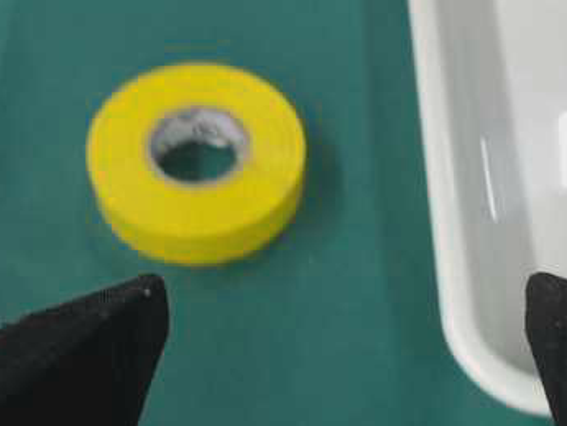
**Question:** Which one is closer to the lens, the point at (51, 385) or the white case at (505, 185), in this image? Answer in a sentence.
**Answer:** Checking the point at (51, 385) against the white case at (505, 185), the one with less depth is the point at (51, 385).

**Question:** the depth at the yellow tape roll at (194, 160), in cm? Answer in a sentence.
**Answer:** The z-distance from the camera to the yellow tape roll at (194, 160) is 38 centimetres.

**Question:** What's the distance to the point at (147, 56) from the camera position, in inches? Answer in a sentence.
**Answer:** In camera coordinates, the point at (147, 56) has a depth of 16 inches.

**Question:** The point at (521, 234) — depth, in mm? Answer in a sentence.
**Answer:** The point at (521, 234) is at a depth of 364 millimetres.

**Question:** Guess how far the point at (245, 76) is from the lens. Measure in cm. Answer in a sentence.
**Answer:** The distance between the lens and the point at (245, 76) is 38 centimetres.

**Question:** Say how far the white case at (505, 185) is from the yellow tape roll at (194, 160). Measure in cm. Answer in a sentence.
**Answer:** The distance separating the white case at (505, 185) and the yellow tape roll at (194, 160) is roughly 11 centimetres.

